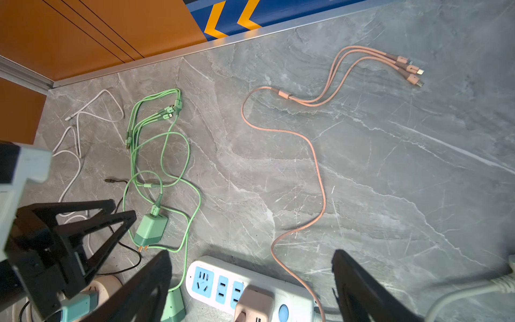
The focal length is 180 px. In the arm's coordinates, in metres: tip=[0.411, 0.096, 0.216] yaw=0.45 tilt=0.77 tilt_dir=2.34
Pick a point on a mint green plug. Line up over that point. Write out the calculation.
Mint green plug: at (174, 312)
Where the gripper would land: (291, 225)
Gap right in the image: about -0.187 m
Gap up in the image: about -0.125 m
Image right, in the arm's axes = (cos(yaw), sin(yaw)) = (cos(0.45), sin(0.45)) = (0.900, 0.435)
Image up, in the arm's axes = (-sin(yaw), cos(yaw)) = (-0.435, 0.900)
Move = gap right * image right + gap up * image up = -0.187 * (0.900, 0.435) + (-0.125) * (-0.435, 0.900) = (-0.114, -0.194) m
New position = tip + move = (0.411, 0.096) + (-0.114, -0.194) = (0.297, -0.098) m
Distance to move = sqrt((-0.114)^2 + (-0.194)^2) = 0.225 m
Lined up before moving (within 0.02 m)? 0.225 >= 0.02, so no
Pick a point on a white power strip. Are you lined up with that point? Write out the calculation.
White power strip: at (217, 281)
Where the gripper would land: (291, 225)
Gap right in the image: about -0.112 m
Gap up in the image: about -0.075 m
Image right, in the arm's axes = (cos(yaw), sin(yaw)) = (cos(0.45), sin(0.45)) = (0.900, 0.435)
Image up, in the arm's axes = (-sin(yaw), cos(yaw)) = (-0.435, 0.900)
Move = gap right * image right + gap up * image up = -0.112 * (0.900, 0.435) + (-0.075) * (-0.435, 0.900) = (-0.068, -0.116) m
New position = tip + move = (0.411, 0.096) + (-0.068, -0.116) = (0.343, -0.020) m
Distance to move = sqrt((-0.068)^2 + (-0.116)^2) = 0.134 m
Lined up (within 0.02 m)? 0.134 >= 0.02, so no
